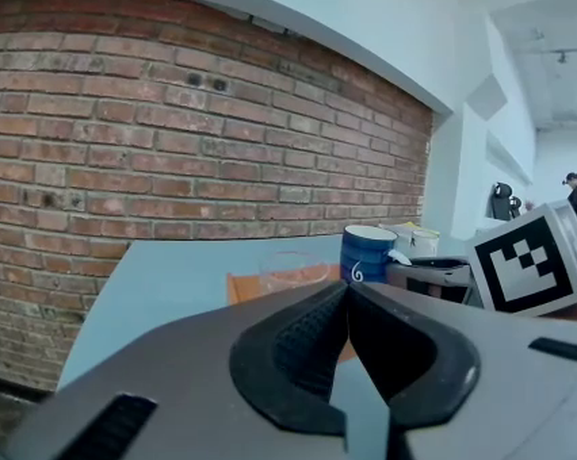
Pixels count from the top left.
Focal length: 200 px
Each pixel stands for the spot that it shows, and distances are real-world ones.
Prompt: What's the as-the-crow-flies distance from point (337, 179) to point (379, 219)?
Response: approximately 305 millimeters

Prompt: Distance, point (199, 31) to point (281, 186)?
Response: approximately 517 millimeters

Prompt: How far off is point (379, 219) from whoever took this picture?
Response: approximately 852 millimeters

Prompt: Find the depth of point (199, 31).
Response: approximately 404 millimeters

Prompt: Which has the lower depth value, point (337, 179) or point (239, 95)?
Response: point (239, 95)

